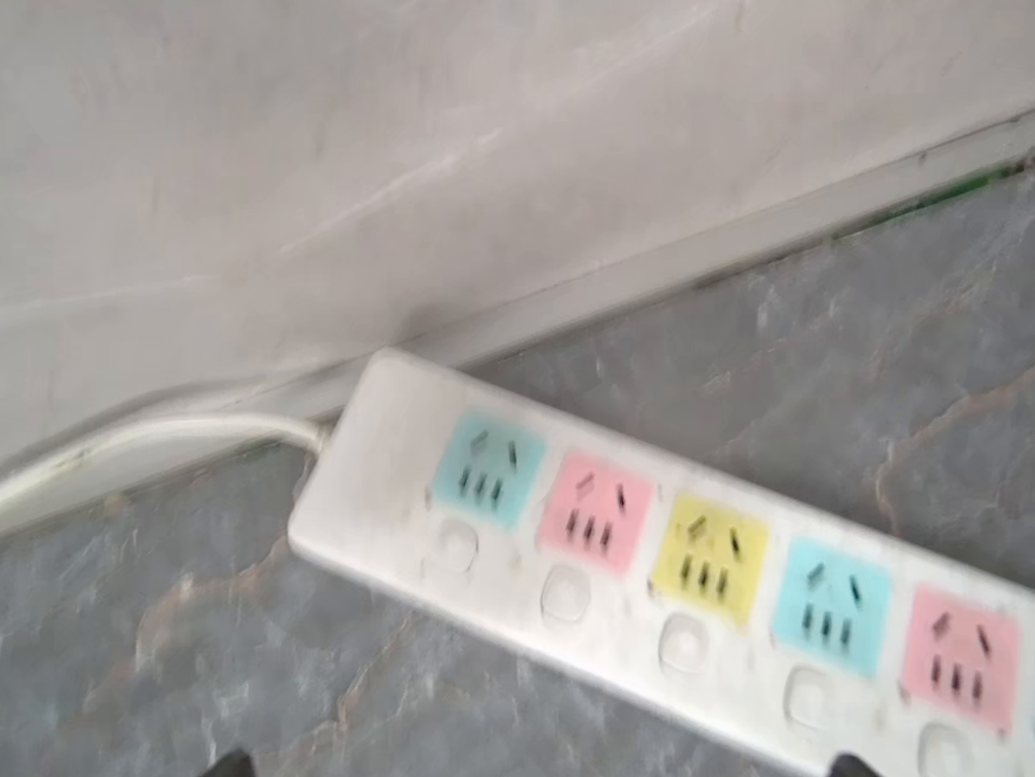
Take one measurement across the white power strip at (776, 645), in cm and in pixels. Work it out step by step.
Real span ≈ 8.1 cm
Endpoints: (733, 744), (832, 517)
Apparent span = √((832 − 733)² + (744 − 517)²) = 248 px
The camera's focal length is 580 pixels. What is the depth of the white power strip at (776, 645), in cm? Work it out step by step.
Depth = focal length × real span / apparent span = 580 × 8.1 / 248 = 18.9 cm
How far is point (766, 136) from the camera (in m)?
0.252
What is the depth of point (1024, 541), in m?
0.230
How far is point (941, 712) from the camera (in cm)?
18.7
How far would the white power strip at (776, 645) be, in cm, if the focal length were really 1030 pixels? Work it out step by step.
Depth = focal length × real span / apparent span = 1030 × 8.1 / 248 = 33.6 cm
